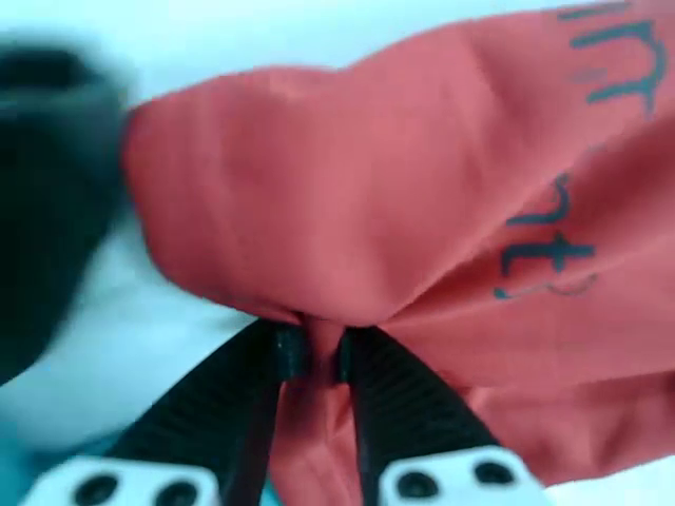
[request] Is the spot at pixel <64, 351> less than 28 centimetres out from the lens?
[reply] yes
[request] Is the spot at pixel <99, 361> less than 9 centimetres out from the lens?
[reply] no
[request] Is the spot at pixel <381, 249> less than 8.3 centimetres out from the lens?
[reply] no
[request] Is the spot at pixel <334, 328> less than 20 centimetres out from the lens?
[reply] yes
[request] Is the spot at pixel <341, 461> less than 10 centimetres out from the lens?
[reply] no
[request] Is the spot at pixel <343, 45> less than 6 centimetres out from the lens?
[reply] no
[request] Give me the direct distance from the spot at pixel <343, 45> to the spot at pixel <334, 328>. I need it in centimetres. No need to be exact. Tell me briefly.
[reply] My estimate is 7 centimetres.
[request] Would you say the spot at pixel <378, 198> sits under 20 centimetres away from the camera?
[reply] yes
